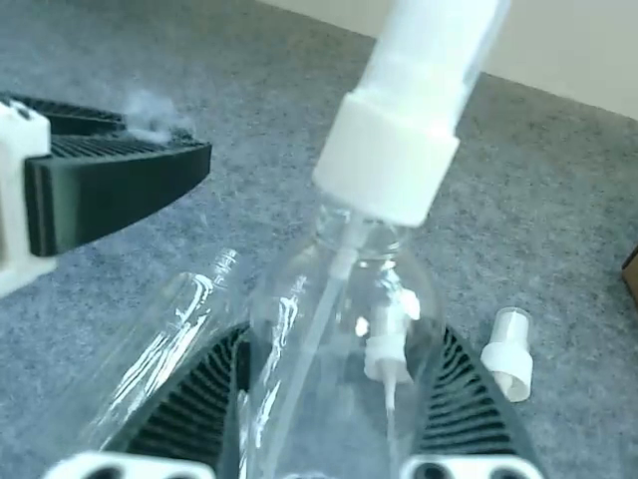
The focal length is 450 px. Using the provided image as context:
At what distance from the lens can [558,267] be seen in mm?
261

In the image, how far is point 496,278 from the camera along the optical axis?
25.3 cm

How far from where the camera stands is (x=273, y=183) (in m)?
0.305

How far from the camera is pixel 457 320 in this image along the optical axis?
23.2 centimetres

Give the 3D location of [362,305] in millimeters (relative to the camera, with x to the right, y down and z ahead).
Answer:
(6, 13, 85)

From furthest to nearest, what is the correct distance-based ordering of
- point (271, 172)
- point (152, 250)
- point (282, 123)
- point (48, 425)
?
point (282, 123) > point (271, 172) > point (152, 250) > point (48, 425)

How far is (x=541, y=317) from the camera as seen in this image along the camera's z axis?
0.773 ft

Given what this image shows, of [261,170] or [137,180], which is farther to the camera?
[261,170]

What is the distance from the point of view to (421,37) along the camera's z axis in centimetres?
6.7

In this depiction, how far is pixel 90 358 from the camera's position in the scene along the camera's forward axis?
8.25 inches

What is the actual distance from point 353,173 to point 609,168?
0.328 meters

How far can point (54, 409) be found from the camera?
0.192 metres

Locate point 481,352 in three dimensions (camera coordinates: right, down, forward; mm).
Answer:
(70, 53, 210)

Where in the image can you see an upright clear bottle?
[339,330]

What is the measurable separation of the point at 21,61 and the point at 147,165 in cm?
38.9

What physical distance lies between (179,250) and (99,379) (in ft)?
0.267

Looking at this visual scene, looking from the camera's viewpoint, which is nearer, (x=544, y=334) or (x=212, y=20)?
(x=544, y=334)

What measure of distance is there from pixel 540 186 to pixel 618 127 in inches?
4.71
